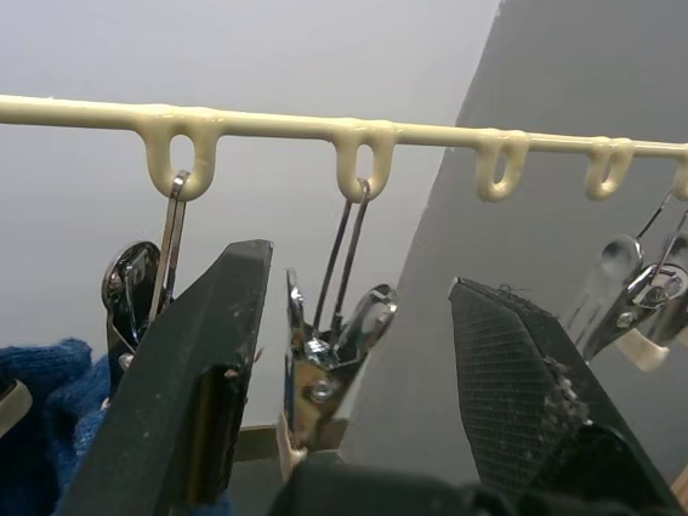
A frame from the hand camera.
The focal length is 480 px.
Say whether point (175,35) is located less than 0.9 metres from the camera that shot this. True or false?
True
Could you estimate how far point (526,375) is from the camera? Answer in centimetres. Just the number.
7.5
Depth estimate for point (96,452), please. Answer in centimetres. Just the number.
5.4
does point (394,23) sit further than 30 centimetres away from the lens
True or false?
True
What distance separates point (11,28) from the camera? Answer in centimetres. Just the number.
45.5
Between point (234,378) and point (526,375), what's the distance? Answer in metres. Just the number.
0.044
